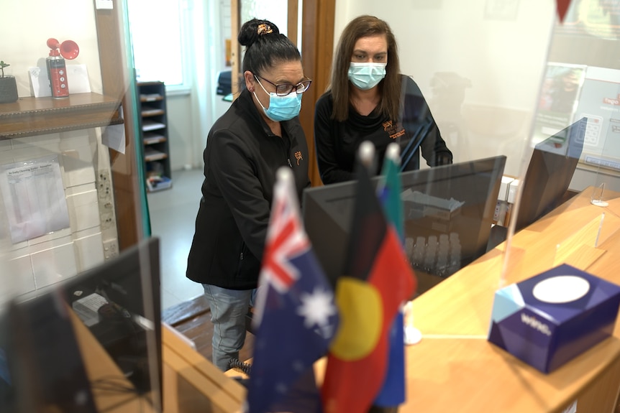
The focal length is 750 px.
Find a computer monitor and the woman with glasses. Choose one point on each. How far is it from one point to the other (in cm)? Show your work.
Computer monitor: at (426, 210), depth ≈ 193.5 cm
Woman with glasses: at (247, 179), depth ≈ 204.7 cm
Gap in the image plane ≈ 47.8 cm
Depth gap = 204.7 − 193.5 = 11.2 cm
Total distance = √(gap in the image plane² + depth gap²) = √(47.8² + 11.2²) = 49.1 cm
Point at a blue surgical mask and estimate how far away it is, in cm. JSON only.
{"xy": [281, 105], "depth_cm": 215.0}
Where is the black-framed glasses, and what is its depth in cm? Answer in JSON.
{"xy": [287, 87], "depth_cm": 216.3}
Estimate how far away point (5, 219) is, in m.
2.623
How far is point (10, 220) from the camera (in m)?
2.637
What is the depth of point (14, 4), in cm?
257.6
